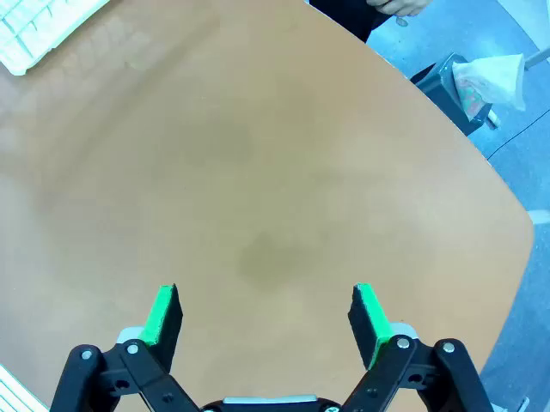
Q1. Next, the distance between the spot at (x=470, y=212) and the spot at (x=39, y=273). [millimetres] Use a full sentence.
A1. The estimated distance from the spot at (x=39, y=273) to the spot at (x=470, y=212) is 515 millimeters.

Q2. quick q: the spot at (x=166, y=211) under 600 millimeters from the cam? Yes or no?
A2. yes

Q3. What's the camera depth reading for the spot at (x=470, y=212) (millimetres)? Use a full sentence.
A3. The spot at (x=470, y=212) sits 355 millimeters from the camera.

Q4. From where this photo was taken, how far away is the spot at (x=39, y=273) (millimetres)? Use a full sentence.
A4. The camera sees the spot at (x=39, y=273) at a depth of 249 millimeters.

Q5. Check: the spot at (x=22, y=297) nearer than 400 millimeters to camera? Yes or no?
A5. yes

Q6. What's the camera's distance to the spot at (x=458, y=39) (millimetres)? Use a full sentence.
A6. Relative to the camera, the spot at (x=458, y=39) sits at a depth of 1384 millimeters.

